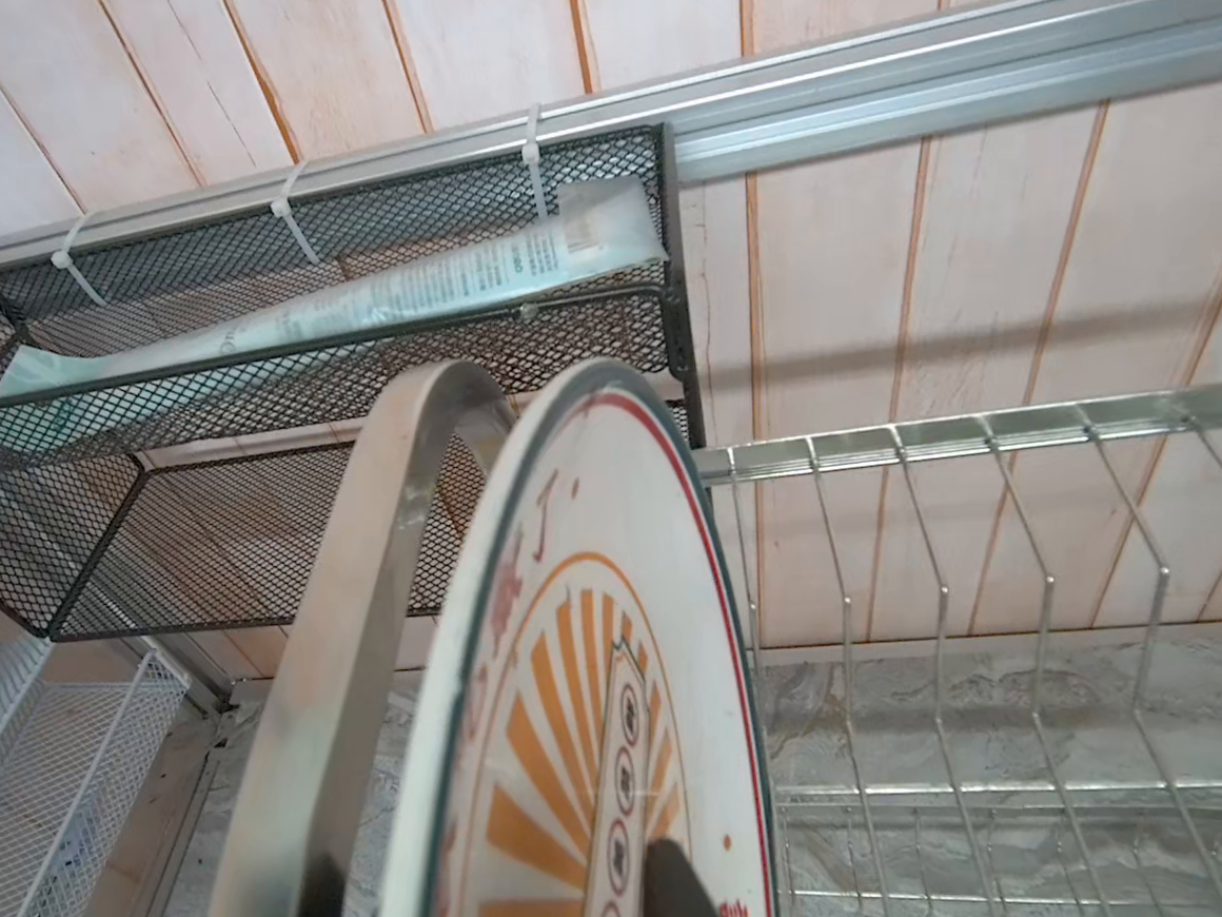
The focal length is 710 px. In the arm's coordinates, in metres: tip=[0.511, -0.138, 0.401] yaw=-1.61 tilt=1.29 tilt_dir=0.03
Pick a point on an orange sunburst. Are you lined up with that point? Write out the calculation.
Orange sunburst: pixel (599, 702)
Where the gripper would land if lowered vertically: (532, 889)
Offset right in the image ≈ 0.010 m
Offset up in the image ≈ 0.026 m
Image right, in the arm's axes = (cos(yaw), sin(yaw)) = (cos(-1.61), sin(-1.61)) = (-0.039, -0.999)
Image up, in the arm's axes = (-sin(yaw), cos(yaw)) = (0.999, -0.039)
Move = offset right × image right + offset up × image up = 0.010 × (-0.039, -0.999) + 0.026 × (0.999, -0.039) = (0.026, -0.011) m
Target = tip + move = (0.511, -0.138) + (0.026, -0.011) = (0.537, -0.149) m
Length of the move = √(0.026² + (-0.011)²) = 0.028 m
Lined up (within 0.02 m)? 0.028 ≥ 0.02, so no
